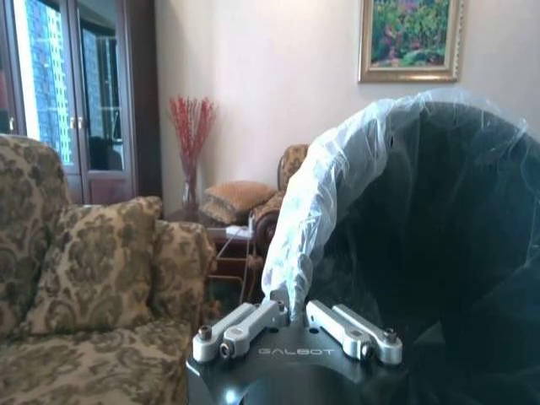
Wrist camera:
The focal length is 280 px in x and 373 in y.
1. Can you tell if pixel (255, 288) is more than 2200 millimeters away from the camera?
no
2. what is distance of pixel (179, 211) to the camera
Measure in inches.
93.3 inches
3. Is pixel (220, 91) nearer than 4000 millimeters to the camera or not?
yes
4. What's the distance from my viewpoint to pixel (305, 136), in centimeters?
239.3 centimeters
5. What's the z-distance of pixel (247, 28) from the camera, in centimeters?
235.1 centimeters
